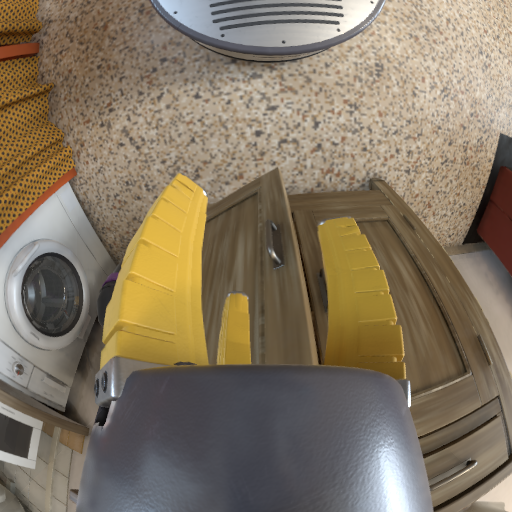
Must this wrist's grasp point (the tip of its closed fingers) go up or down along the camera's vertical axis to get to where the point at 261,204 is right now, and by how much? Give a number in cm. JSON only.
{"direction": "up", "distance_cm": 10.5}

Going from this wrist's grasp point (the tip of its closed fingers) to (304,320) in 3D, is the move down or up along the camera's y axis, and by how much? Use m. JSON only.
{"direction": "down", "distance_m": 0.076}

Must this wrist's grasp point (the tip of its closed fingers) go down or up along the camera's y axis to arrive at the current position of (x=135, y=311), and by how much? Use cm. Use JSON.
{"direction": "down", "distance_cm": 1.7}

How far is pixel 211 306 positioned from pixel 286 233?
0.557 ft

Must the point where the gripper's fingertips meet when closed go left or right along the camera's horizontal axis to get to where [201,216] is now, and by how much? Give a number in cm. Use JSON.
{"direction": "left", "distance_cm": 2.2}

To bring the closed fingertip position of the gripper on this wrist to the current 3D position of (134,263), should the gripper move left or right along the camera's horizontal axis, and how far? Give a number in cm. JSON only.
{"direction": "left", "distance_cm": 3.0}

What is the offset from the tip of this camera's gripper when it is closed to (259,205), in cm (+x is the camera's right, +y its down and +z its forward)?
(0.9, -10.3, 34.1)

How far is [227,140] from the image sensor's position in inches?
28.39

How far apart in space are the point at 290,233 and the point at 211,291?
167 millimetres

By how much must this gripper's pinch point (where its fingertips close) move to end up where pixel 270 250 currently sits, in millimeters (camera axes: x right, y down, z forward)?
(21, -3, 176)

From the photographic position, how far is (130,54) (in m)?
0.47

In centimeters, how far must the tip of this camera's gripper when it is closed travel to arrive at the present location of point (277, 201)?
32.9

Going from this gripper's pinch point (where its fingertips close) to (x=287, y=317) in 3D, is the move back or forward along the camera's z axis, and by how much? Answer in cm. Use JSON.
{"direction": "forward", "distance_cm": 12.1}

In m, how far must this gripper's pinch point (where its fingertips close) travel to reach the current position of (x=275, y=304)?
0.16

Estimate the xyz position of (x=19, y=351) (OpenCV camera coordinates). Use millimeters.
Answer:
(-827, 334, 433)

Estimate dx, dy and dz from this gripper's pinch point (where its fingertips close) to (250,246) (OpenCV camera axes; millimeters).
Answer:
(-8, -13, 275)

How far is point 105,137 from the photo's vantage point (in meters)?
0.67

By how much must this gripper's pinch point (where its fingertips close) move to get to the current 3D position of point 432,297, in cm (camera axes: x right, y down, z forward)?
(38.2, 9.4, 24.7)

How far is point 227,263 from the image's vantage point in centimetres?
41.7

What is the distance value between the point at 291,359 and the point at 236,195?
1.528 ft
